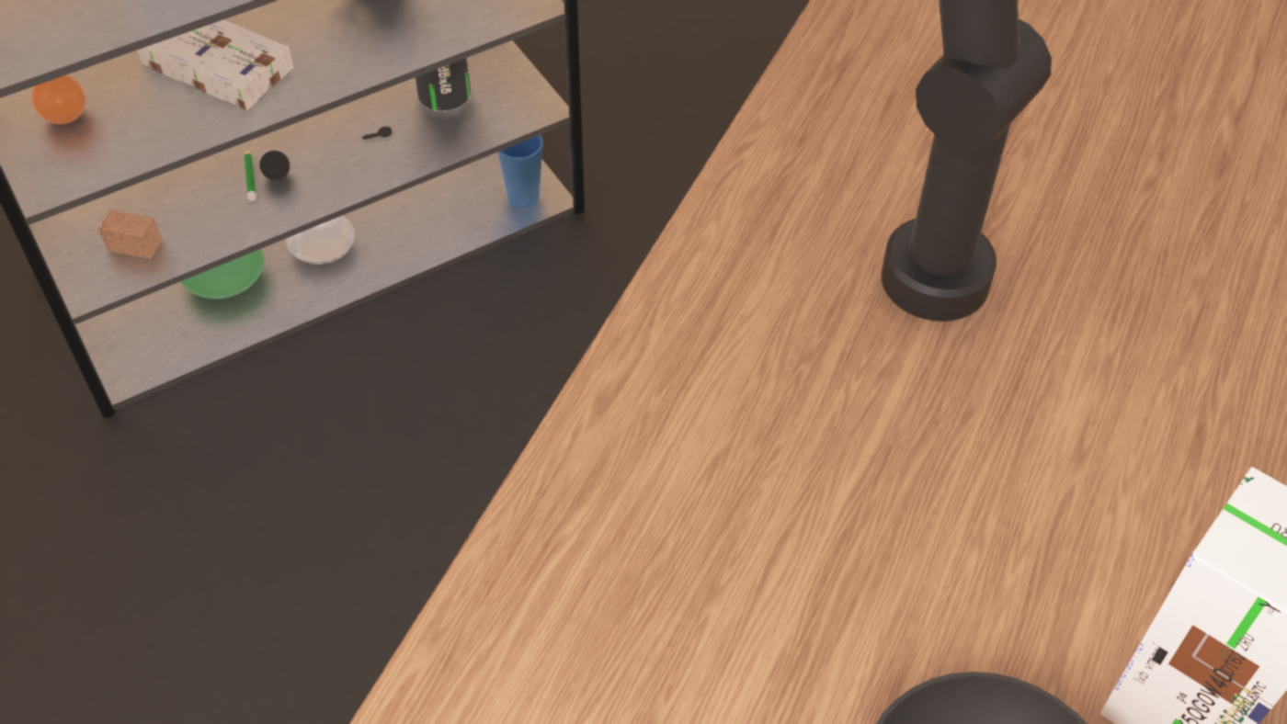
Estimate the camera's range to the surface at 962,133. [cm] approx. 95.1 cm
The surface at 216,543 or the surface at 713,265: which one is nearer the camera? the surface at 713,265
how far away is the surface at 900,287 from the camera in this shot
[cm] approx. 107.8 cm
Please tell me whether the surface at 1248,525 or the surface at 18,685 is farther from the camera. the surface at 18,685
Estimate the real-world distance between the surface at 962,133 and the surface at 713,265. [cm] approx. 24.0 cm
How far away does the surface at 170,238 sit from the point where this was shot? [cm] approx. 191.3 cm
